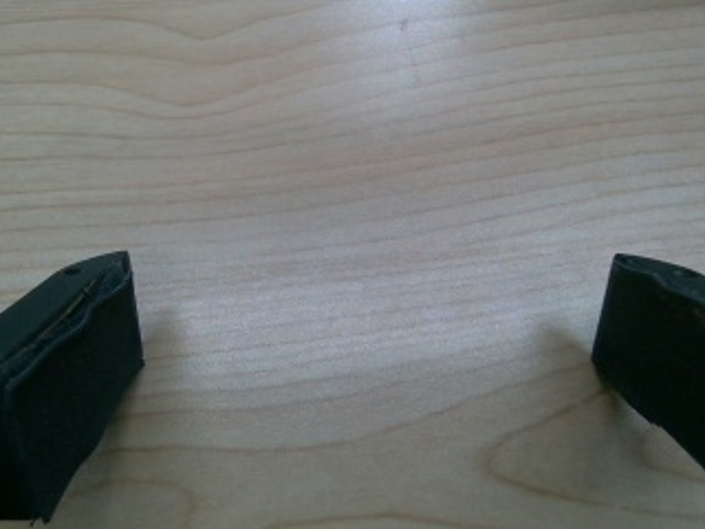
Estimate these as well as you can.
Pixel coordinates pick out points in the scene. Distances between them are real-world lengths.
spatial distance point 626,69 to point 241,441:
0.137m
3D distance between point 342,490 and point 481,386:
0.034m
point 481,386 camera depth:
0.097m
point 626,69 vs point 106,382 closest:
point 106,382
